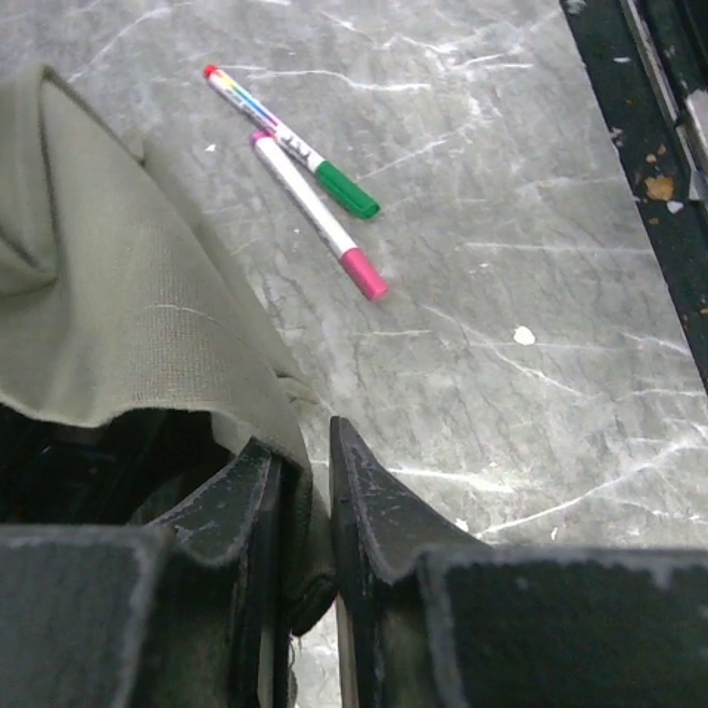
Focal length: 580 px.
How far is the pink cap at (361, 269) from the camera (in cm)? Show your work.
True size ≈ 3.2 cm
Opposite edges: (347, 251), (381, 297)
Apparent size = √((381 - 347)² + (297 - 251)²) = 57 px
Depth = focal length · true size / apparent size = 580 · 3.2 / 57 = 32.6 cm
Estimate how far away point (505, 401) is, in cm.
30.4
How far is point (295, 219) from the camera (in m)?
0.340
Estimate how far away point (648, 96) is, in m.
0.307
